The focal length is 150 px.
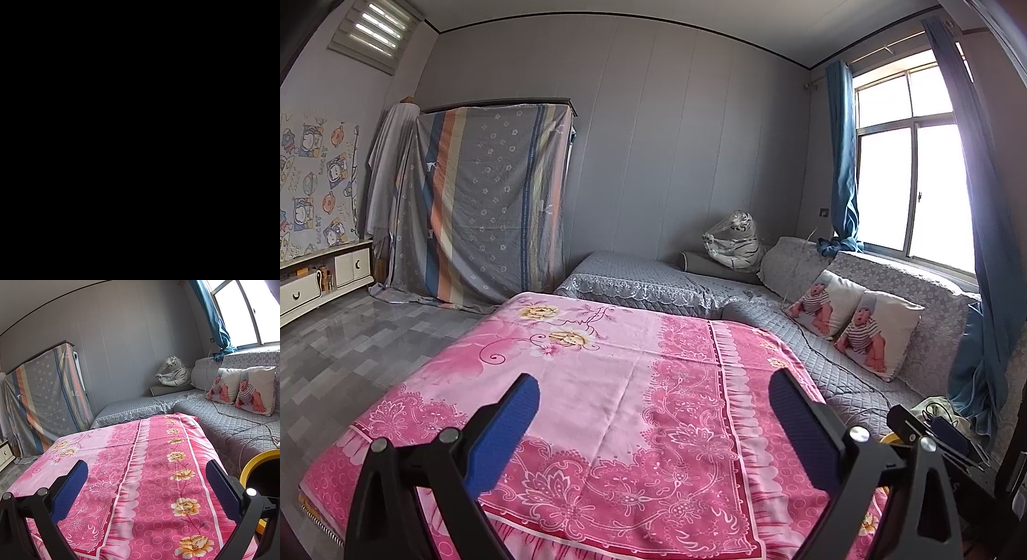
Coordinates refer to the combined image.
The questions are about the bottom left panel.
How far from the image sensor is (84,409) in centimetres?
206.4

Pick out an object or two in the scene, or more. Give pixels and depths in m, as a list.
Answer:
- pink bedspread (147, 455): 0.424 m

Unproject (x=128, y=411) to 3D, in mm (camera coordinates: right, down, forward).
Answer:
(-125, -96, 1657)

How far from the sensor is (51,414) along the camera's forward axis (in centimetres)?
199.6

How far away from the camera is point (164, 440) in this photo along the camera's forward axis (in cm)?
47.1

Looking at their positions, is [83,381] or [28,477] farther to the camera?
[83,381]

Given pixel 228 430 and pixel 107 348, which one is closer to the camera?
pixel 228 430

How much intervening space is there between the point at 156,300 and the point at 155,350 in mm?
1065

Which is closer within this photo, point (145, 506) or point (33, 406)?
point (145, 506)

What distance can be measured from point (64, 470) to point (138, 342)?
2409 millimetres

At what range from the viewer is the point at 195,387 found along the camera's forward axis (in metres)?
2.243

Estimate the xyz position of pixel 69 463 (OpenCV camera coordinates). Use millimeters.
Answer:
(-261, 160, 477)

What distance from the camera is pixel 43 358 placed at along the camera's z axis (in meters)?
1.767

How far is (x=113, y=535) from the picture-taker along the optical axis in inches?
7.36

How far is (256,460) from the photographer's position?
0.279m

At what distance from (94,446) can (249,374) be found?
46.69 inches

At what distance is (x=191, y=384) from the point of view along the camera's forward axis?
226.4 cm

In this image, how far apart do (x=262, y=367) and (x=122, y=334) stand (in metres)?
2.210
